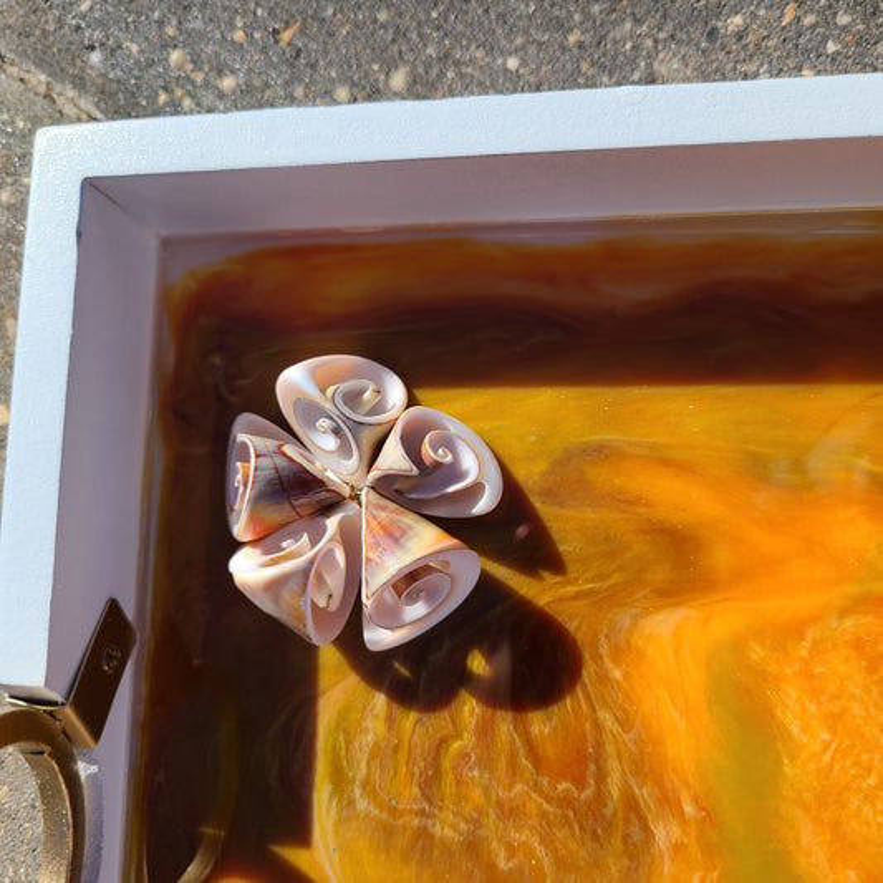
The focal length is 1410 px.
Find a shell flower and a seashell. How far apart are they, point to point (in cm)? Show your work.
Shell flower: pixel (353, 502), depth ≈ 29.4 cm
Seashell: pixel (408, 574), depth ≈ 28.6 cm
Gap in the image plane ≈ 1.8 cm
Depth gap = 29.4 - 28.6 = 0.8 cm
Straight-line distance = √(gap in the image plane² + depth gap²) = √(1.8² + 0.8²) = 2.0 cm
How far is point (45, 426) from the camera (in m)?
0.27
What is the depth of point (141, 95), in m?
0.37
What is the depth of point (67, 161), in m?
0.28
